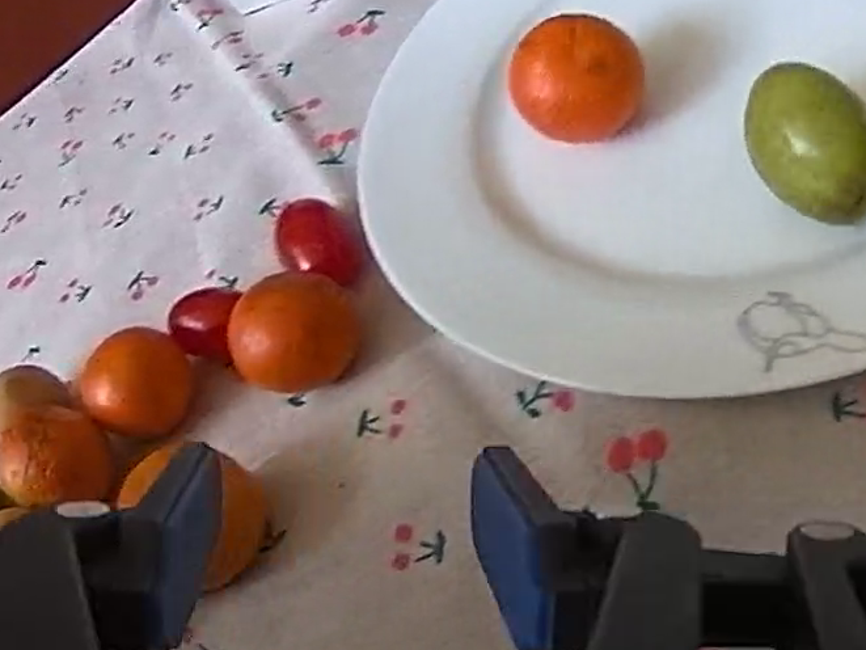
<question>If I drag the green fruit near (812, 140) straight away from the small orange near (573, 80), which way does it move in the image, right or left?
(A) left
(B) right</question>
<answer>(B) right</answer>
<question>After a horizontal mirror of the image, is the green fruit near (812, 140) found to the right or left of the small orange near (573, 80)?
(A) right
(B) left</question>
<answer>(B) left</answer>
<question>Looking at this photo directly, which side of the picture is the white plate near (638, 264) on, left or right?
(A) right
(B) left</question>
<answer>(A) right</answer>
